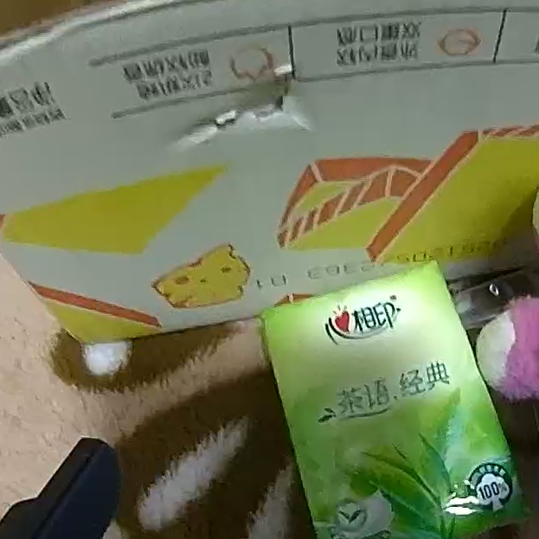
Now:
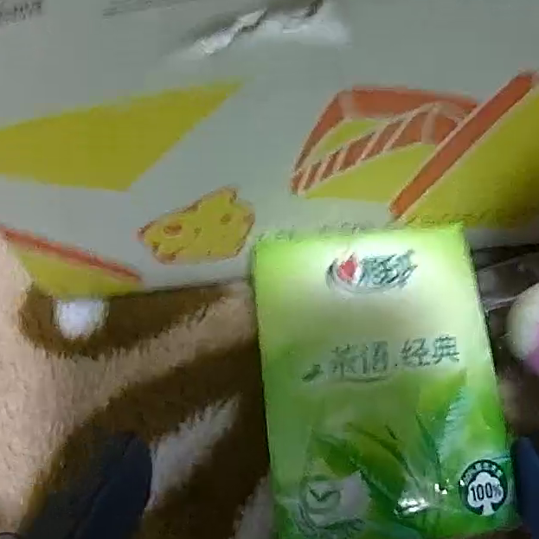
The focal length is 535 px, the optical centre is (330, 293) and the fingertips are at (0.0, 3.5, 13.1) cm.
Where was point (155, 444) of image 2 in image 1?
[175, 463]
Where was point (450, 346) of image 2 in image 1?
[441, 371]
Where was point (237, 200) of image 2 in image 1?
[234, 253]
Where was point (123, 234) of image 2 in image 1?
[140, 287]
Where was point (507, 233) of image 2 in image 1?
[476, 262]
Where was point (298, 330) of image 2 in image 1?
[310, 378]
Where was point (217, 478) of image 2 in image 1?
[231, 489]
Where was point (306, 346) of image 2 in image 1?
[319, 392]
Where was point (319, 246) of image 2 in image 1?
[316, 304]
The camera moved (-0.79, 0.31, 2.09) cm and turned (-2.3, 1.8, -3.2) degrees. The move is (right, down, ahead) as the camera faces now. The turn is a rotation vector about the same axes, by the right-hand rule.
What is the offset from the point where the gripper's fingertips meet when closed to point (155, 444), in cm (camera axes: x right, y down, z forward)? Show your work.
In image 1: (175, 463)
Lens distortion: too large to triangulate
Depth ≈ 12.8 cm
Right of the camera ≈ -4.5 cm
Down from the camera ≈ 3.9 cm
From the fingertips = (right, down, depth) − fingertips = (-4.5, 3.9, 12.8) − (0.0, 3.5, 13.1) = (-4.5, 0.4, -0.3) cm
Would closing now pinch that exact spot? maybe
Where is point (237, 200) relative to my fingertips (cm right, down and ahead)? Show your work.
In image 1: (234, 253)
Lens distortion: small
Corrected for the turn = (234, 253) rotated by (2.3, -1.8, 3.2) degrees = (219, 225)
Parallax in y = 225 − 200 = 25 px
Pixels from centre = 225 − 293 = -68 px
Depth = (focal length × move down − pixels from centre × move ahead) / parallax = (535 × 0.31 − (-68) × 2.09) / 25 = (165.85 − (-142.12)) / 25 = 307.97 / 25 = 12.3 cm
Right of the camera = (x − centre x) × depth / focal length = (237 − 330) × 12.3 / 535 = -2.1 cm
Down from the camera = (y − centre y) × depth / focal length = (200 − 293) × 12.3 / 535 = -2.1 cm
From the fingertips = (right, down, depth) − fingertips = (-2.1, -2.1, 12.3) − (0.0, 3.5, 13.1) = (-2.1, -5.6, -0.8) cm
Would closing now pinch that exact spot? no
